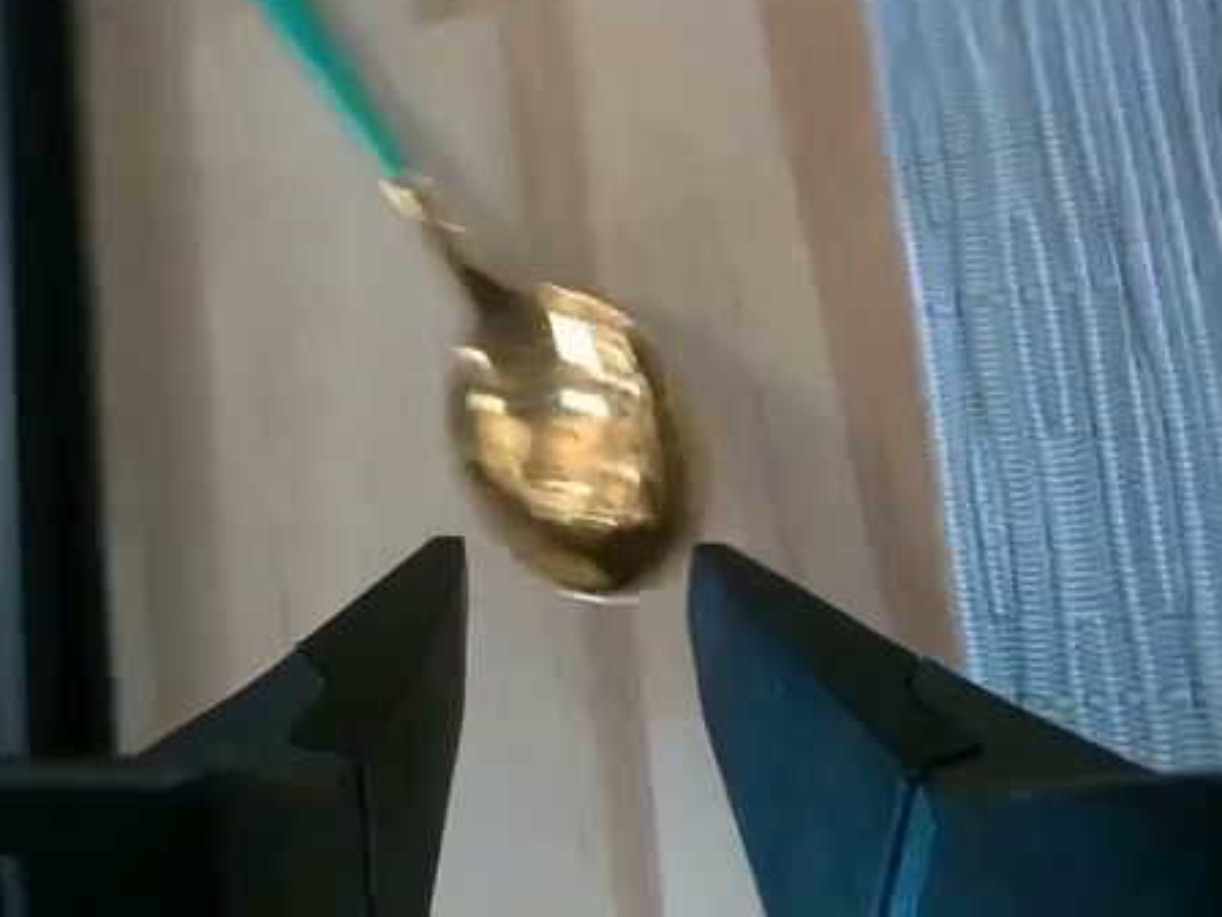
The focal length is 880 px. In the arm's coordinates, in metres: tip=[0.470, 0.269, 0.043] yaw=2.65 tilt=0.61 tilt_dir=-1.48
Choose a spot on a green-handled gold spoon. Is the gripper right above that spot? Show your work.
Green-handled gold spoon: at (559, 442)
Spot straight below the gripper: (631, 586)
Gap right in the image ≈ -0.010 m
Gap up in the image ≈ 0.020 m
Image right, in the arm's axes = (cos(yaw), sin(yaw)) = (cos(2.65), sin(2.65)) = (-0.882, 0.472)
Image up, in the arm's axes = (-sin(yaw), cos(yaw)) = (-0.472, -0.882)
Move = gap right × image right + gap up × image up = -0.010 × (-0.882, 0.472) + 0.020 × (-0.472, -0.882) = (-0.001, -0.022) m
Target = tip + move = (0.470, 0.269) + (-0.001, -0.022) = (0.469, 0.247) m
Length of the move = √((-0.001)² + (-0.022)²) = 0.022 m
Lined up (within 0.02 m)? 0.022 ≥ 0.02, so no
